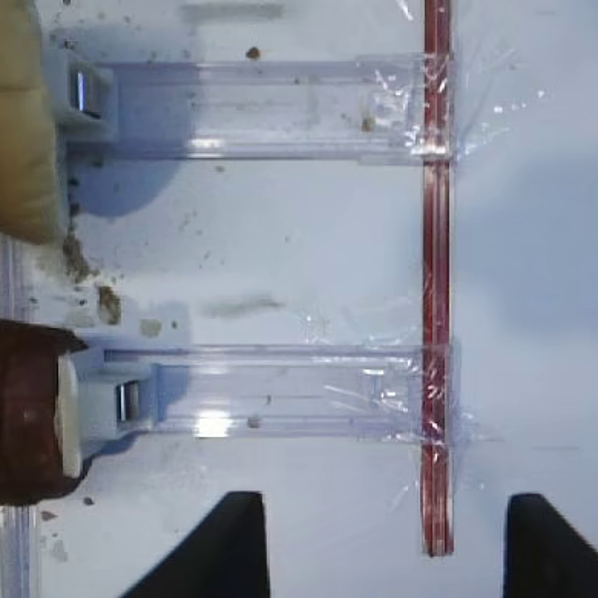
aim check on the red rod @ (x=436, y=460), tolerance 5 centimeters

No

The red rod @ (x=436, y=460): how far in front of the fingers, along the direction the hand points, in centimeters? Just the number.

15.7

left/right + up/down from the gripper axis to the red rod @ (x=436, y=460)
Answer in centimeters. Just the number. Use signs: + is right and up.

2.0, -7.6

